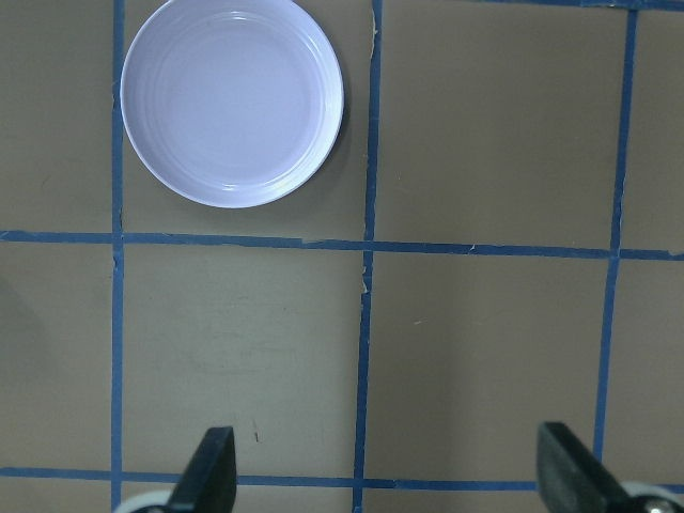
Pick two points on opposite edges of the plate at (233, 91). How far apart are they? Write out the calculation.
True size ≈ 20.0 cm
Opposite edges: (121, 103), (342, 103)
Apparent size = 342 - 121 = 221 px
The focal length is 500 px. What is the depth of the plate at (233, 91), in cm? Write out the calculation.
Distance = focal length * true size / apparent size = 500 * 20.0 / 221 = 45.2 cm
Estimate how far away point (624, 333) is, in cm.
49.5
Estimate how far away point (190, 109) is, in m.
0.468
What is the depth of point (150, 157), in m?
0.453
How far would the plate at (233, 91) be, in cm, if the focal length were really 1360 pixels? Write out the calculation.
Distance = focal length * true size / apparent size = 1360 * 20.0 / 221 = 123.1 cm
